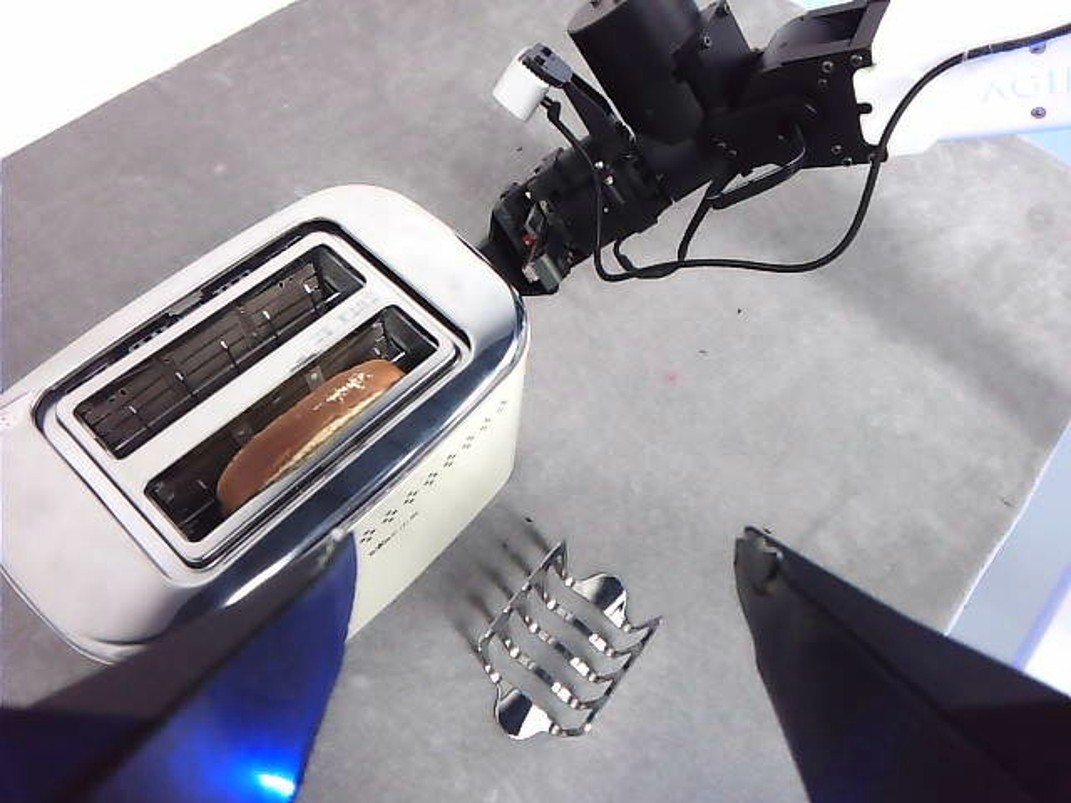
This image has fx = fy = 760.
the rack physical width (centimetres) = 9
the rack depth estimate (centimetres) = 48
